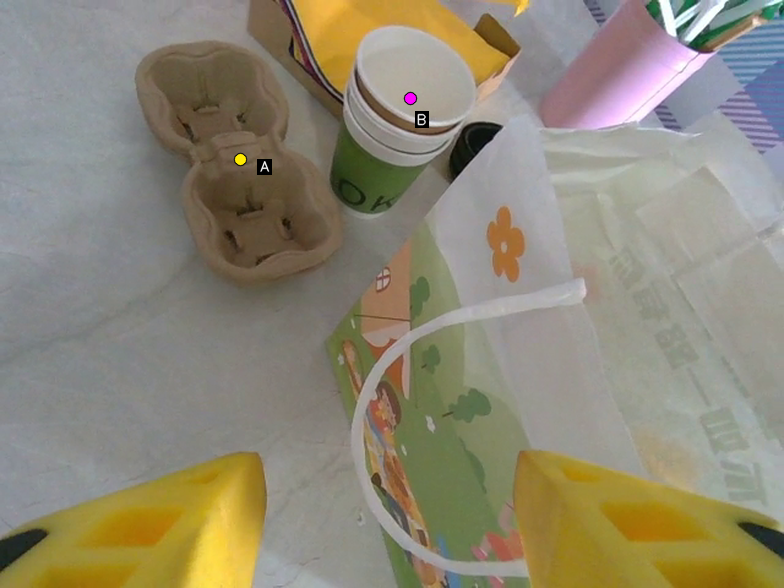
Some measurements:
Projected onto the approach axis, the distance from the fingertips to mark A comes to 29.9 cm.
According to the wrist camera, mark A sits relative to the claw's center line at 0.6 cm up.
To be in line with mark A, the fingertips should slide 10.8 cm to the left.
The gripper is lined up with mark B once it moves 1.7 cm to the right and 5.0 cm up.
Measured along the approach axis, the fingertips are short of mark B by 27.8 cm.
